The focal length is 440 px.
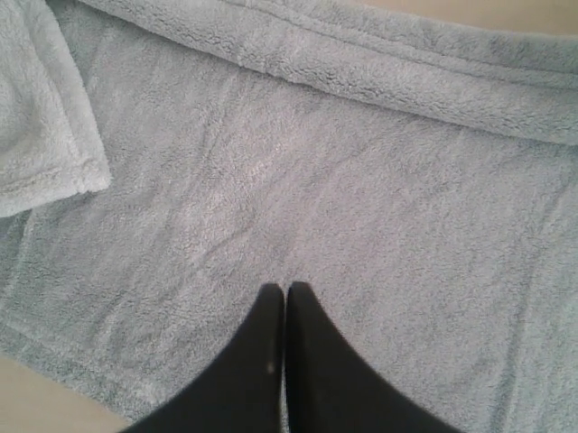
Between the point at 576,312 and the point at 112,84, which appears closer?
the point at 576,312

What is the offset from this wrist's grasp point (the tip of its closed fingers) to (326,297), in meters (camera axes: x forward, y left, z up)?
(0.125, -0.022, -0.023)

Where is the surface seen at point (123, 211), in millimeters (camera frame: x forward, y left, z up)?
(280, 103, -9)

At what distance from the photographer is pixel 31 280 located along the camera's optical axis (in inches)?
11.44

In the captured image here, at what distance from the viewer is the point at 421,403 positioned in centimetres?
22.6

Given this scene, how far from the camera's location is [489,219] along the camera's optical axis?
231 mm

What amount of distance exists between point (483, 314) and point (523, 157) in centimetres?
8.3

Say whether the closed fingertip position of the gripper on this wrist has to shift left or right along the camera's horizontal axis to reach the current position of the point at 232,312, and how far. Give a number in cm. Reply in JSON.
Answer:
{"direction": "left", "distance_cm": 3.1}

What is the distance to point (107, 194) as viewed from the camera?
28.5 cm

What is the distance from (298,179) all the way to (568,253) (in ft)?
0.462

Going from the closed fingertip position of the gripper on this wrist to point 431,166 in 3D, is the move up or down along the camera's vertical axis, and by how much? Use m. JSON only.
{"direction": "up", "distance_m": 0.049}

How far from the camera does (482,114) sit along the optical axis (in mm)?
239

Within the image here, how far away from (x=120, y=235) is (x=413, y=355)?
186 millimetres

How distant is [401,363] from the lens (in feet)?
0.759

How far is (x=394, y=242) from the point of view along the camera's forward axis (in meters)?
0.241

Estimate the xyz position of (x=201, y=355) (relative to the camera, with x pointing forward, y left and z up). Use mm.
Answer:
(258, 50, -91)

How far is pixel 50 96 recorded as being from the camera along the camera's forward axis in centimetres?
29.6

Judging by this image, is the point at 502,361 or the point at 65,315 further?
the point at 65,315

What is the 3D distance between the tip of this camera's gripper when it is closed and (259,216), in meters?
0.137

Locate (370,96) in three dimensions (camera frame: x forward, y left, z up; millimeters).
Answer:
(253, -47, 58)

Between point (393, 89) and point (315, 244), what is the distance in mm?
97

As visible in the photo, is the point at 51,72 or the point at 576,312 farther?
the point at 51,72

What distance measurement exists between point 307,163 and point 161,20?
5.26 inches

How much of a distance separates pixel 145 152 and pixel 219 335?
12.1cm

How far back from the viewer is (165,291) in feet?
0.884
